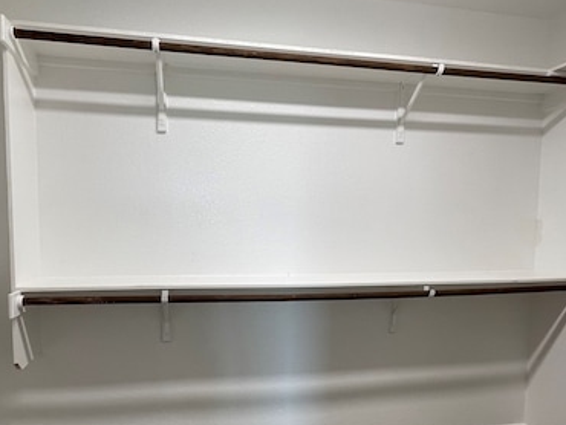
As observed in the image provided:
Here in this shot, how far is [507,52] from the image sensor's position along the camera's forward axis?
2247 millimetres

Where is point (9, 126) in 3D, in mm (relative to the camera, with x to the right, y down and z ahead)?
(-984, -304, 1319)

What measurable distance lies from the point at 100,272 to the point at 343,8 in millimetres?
1718

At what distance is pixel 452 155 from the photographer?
2133 mm

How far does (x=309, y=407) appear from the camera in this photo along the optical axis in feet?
6.29

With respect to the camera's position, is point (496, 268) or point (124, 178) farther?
point (496, 268)

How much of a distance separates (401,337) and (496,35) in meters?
1.68

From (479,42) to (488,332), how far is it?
5.17 feet

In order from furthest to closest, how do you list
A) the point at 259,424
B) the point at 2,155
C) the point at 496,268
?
the point at 496,268 > the point at 259,424 > the point at 2,155

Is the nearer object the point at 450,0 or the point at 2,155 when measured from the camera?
the point at 2,155

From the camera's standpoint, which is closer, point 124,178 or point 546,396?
point 124,178

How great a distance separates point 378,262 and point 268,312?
628mm

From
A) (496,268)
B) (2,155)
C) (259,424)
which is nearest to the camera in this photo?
(2,155)

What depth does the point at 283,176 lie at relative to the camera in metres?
1.89

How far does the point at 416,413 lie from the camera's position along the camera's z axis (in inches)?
82.1

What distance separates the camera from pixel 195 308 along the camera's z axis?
1768 mm

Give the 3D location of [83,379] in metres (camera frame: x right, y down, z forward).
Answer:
(-0.94, 0.79, 1.63)

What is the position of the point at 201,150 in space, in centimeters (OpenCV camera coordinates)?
(-39, -28, 178)

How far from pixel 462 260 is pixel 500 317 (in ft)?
1.45

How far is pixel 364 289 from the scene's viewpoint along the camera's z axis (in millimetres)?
1737

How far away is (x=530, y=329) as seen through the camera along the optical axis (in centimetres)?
228

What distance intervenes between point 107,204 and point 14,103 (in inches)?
20.2

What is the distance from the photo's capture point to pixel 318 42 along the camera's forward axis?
196 centimetres
